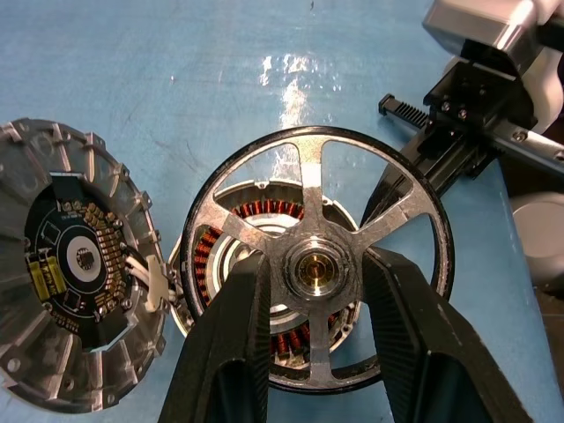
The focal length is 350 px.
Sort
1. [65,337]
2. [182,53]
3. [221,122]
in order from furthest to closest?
1. [182,53]
2. [221,122]
3. [65,337]

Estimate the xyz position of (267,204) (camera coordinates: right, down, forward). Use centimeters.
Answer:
(-0.8, -0.5, 18.8)

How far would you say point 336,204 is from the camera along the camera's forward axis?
186 millimetres

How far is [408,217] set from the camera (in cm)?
10.1

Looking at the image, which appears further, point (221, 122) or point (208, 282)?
point (221, 122)

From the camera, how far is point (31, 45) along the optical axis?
28.9cm

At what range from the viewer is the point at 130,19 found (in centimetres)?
29.8

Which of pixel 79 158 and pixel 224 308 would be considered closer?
pixel 224 308

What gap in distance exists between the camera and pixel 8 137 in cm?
9.6

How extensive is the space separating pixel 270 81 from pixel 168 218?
13.0 cm

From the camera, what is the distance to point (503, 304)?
193 millimetres

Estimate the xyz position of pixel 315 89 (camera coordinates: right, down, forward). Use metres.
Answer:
(0.026, -0.094, 0.259)

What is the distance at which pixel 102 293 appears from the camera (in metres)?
0.125

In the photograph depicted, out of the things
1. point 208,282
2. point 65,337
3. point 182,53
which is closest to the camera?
point 65,337

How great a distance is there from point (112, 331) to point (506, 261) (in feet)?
0.687

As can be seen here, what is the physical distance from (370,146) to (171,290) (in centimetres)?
10.9

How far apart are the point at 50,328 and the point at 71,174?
0.053 m

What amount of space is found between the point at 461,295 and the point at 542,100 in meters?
0.111

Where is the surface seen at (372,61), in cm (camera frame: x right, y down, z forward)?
(7.2, -12.2, 27.3)

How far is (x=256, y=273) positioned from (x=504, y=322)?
17.3 centimetres

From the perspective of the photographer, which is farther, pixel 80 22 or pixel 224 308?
pixel 80 22

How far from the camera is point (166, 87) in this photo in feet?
0.859

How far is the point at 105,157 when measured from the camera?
5.44 inches
